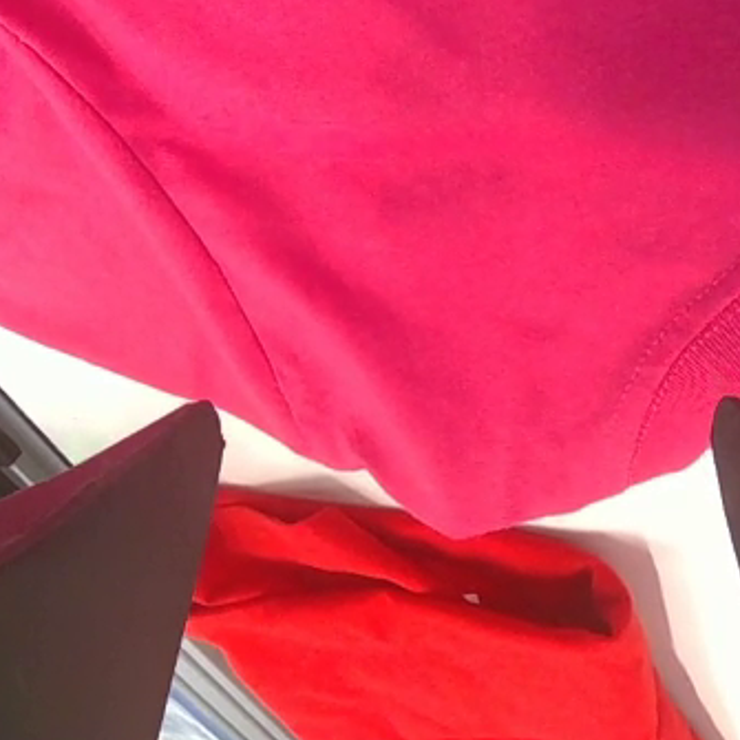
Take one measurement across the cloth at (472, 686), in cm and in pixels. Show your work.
True size: about 18.5 cm
Edges: (227, 654), (678, 714)
Apparent size = sqrt((678 - 227)^2 + (714 - 654)^2) = 455 px
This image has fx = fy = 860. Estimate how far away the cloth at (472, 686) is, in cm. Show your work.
Depth = focal length * true size / apparent size = 860 * 18.5 / 455 = 35.0 cm
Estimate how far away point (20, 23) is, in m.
0.19
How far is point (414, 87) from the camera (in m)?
0.17
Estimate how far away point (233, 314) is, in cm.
23.1
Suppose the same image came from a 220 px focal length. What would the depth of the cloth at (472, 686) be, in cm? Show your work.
Depth = focal length * true size / apparent size = 220 * 18.5 / 455 = 8.9 cm
